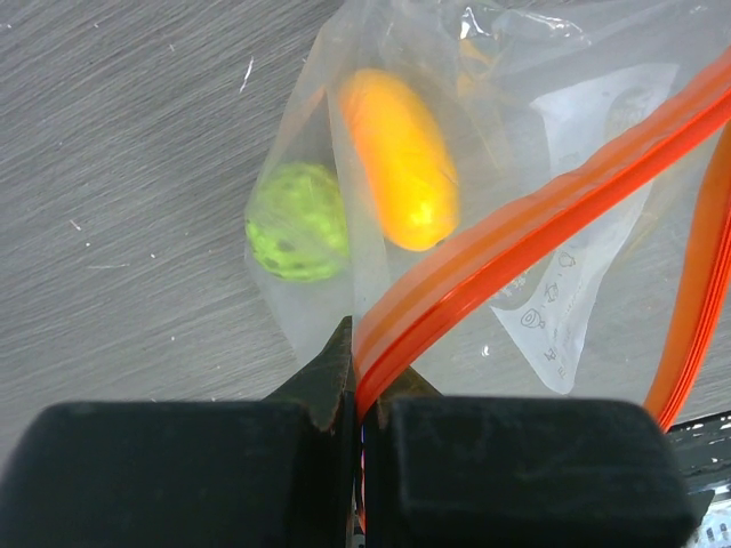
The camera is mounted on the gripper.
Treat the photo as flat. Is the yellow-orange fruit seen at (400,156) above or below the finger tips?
In the photo, the yellow-orange fruit seen at (400,156) is above the finger tips.

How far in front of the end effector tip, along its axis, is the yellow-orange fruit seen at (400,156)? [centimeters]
Close to 14 cm.

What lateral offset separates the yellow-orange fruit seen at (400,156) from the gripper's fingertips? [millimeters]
Looks like 22 mm right.

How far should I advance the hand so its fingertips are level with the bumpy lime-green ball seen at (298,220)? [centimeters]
14 cm more.

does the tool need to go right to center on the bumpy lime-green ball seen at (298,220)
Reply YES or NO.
NO

